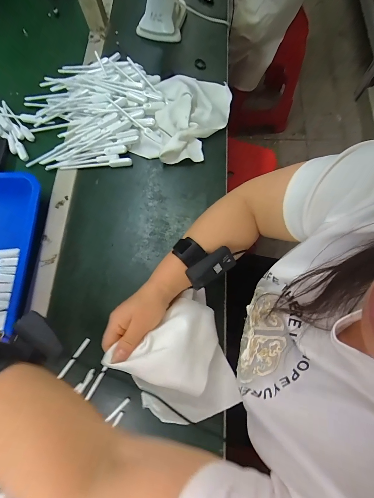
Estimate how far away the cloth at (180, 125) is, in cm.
48.3
